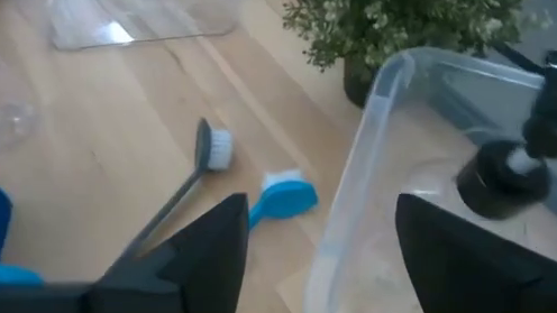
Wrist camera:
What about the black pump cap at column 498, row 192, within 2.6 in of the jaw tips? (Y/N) N
